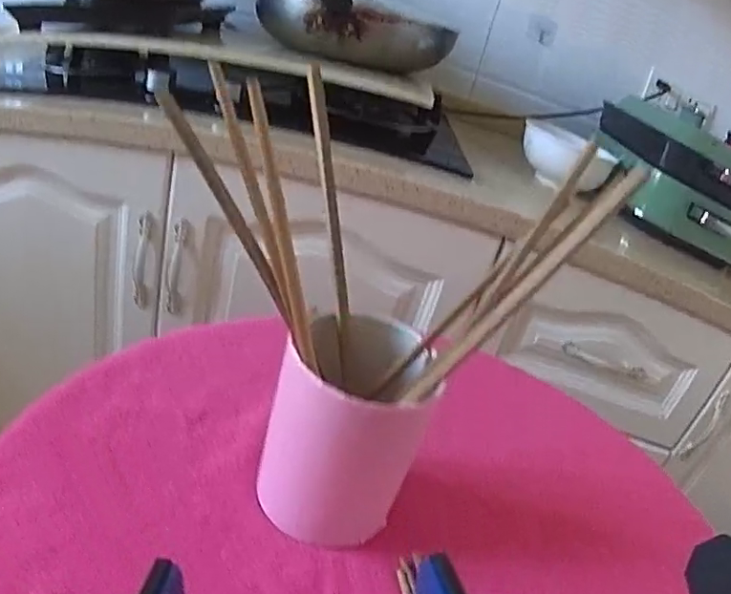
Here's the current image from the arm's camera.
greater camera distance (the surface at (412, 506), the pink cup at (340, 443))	surface at (412, 506)
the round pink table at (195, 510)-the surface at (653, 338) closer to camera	round pink table at (195, 510)
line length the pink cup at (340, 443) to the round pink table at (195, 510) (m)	0.101
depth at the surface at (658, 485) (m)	0.445
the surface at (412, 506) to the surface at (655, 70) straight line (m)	1.132
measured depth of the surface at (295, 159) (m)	0.655
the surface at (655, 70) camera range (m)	1.082
